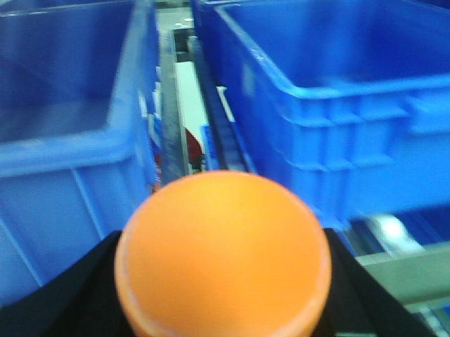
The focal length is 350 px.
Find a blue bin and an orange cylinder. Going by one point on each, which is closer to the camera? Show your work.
Blue bin: at (77, 166), depth ≈ 23.8 cm
Orange cylinder: at (222, 256), depth ≈ 8.0 cm
Comparison: 8.0 < 23.8
Closer to the camera: orange cylinder
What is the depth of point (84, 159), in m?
0.228
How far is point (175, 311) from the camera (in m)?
0.071
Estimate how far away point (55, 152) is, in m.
0.224
